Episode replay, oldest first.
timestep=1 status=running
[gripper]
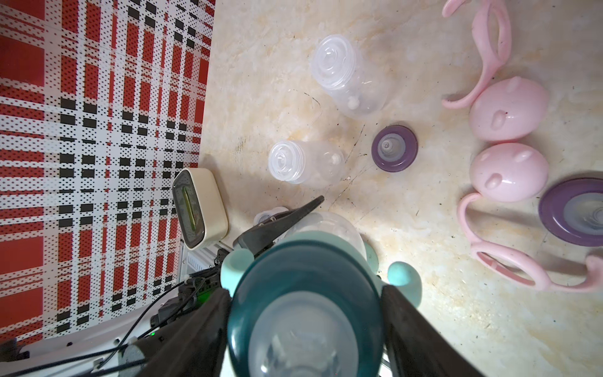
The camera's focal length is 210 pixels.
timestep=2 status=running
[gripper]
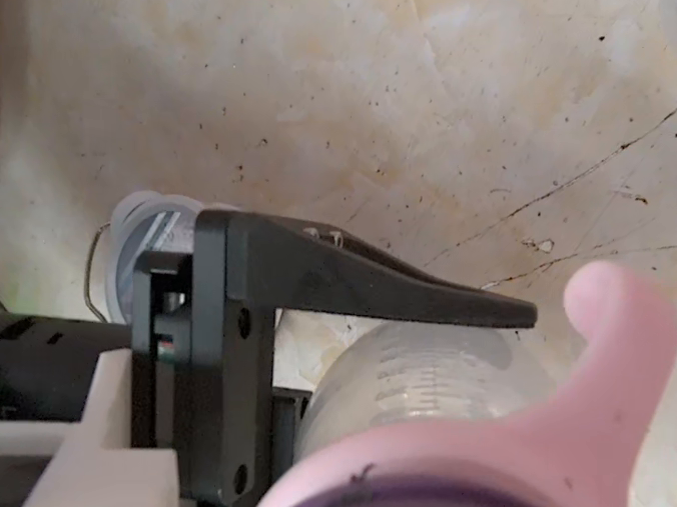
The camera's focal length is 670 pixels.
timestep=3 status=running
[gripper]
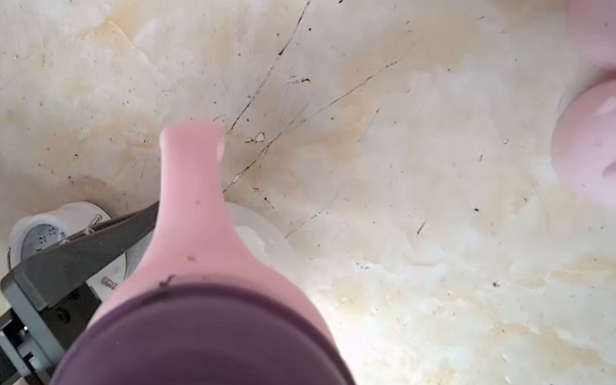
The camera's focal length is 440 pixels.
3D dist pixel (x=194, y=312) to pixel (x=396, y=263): 10 inches.
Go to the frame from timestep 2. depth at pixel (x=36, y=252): 18 inches.
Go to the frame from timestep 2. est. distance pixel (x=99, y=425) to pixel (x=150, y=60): 13 inches.
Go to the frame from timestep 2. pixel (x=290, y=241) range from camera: 7 inches.
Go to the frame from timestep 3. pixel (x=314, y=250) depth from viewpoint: 13 inches.
